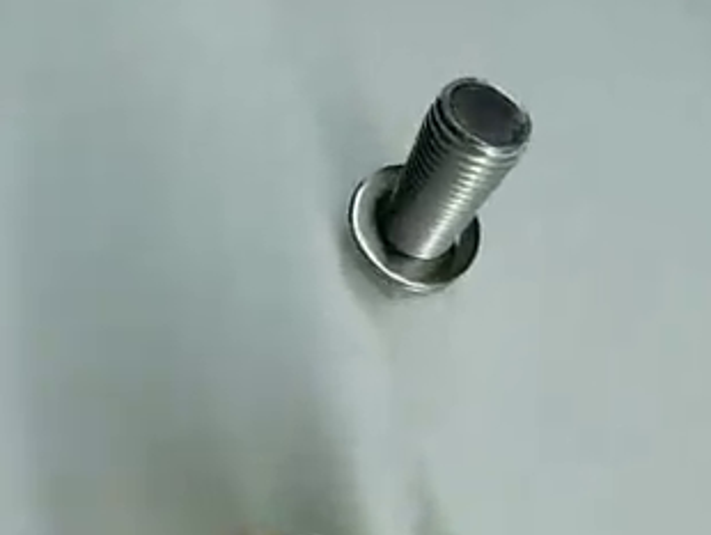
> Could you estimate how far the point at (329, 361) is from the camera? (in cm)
Its depth is about 13.1 centimetres.
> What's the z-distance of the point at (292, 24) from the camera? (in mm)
Around 175 millimetres.
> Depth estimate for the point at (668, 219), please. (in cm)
The camera is 17.2 centimetres from the point at (668, 219).
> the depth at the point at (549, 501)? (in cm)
Approximately 12.7 centimetres.
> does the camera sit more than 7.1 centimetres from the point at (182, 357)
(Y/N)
Y
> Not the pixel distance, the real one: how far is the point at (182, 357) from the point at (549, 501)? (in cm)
Close to 11.7 centimetres.
